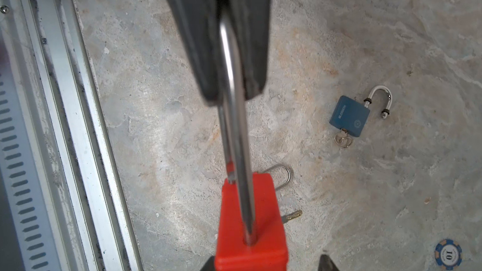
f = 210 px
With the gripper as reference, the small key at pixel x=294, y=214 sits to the right.
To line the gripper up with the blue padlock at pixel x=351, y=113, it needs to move 12.3 centimeters right.
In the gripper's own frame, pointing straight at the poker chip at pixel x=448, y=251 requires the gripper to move down.
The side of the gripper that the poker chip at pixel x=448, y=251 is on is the right.
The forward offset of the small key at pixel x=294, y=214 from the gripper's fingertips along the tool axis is 16.2 centimeters.
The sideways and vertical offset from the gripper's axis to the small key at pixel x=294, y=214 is 4.6 centimeters right and 12.4 centimeters down.
